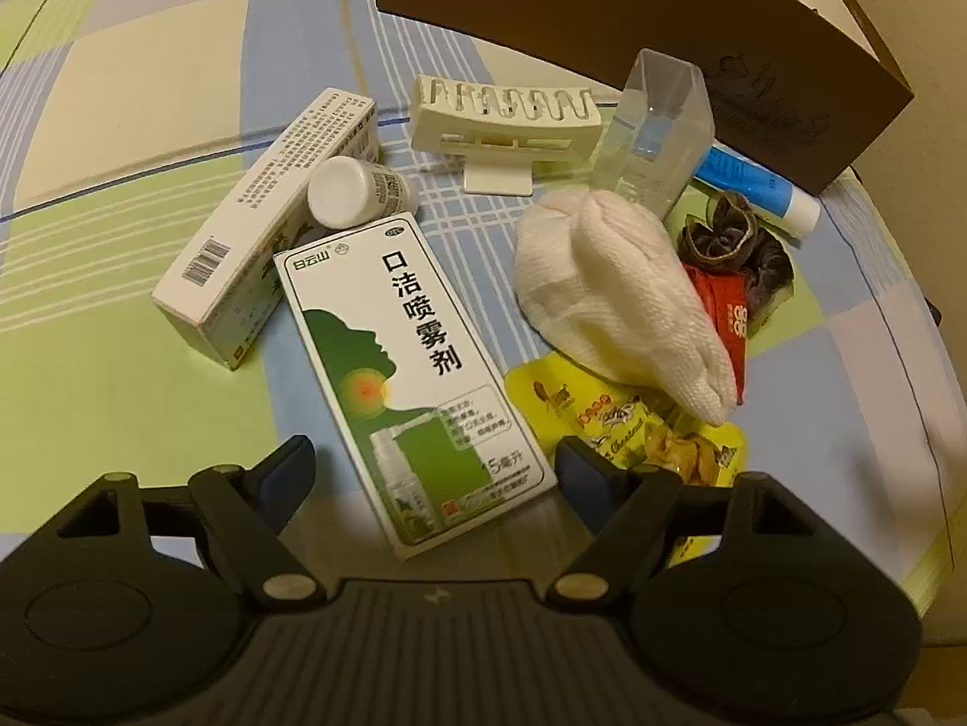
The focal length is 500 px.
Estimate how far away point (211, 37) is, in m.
0.22
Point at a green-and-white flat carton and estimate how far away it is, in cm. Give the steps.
Location: (409, 368)
Endpoints: (332, 414), (479, 340)
Apparent size = √((479 − 332)² + (414 − 340)²) = 165 px
Real size ≈ 4.5 cm
Depth = focal length × real size / apparent size = 500 × 4.5 / 165 = 13.6 cm
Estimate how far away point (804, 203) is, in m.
0.19
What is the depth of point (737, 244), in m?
0.16
